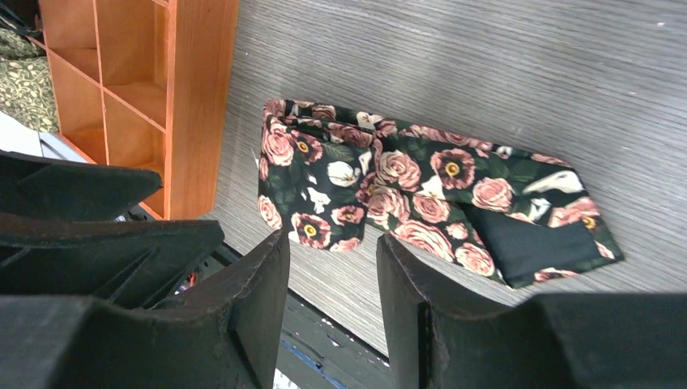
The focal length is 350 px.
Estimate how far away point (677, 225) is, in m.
0.152
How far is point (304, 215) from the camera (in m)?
0.191
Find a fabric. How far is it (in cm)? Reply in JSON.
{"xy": [485, 202], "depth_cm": 17.9}
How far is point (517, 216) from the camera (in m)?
0.174
